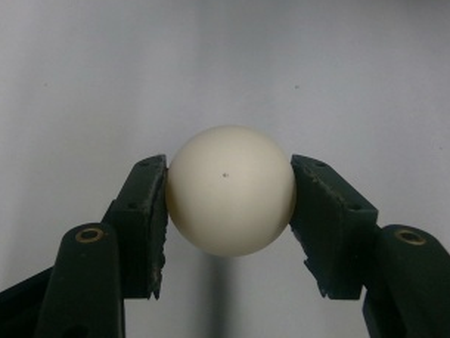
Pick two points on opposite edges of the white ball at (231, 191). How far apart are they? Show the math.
True span ≈ 3.2 cm
Edges: (167, 191), (294, 191)
Apparent span = 294 - 167 = 127 px
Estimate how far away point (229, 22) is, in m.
0.184
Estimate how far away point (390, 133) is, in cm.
16.2
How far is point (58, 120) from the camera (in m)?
0.164
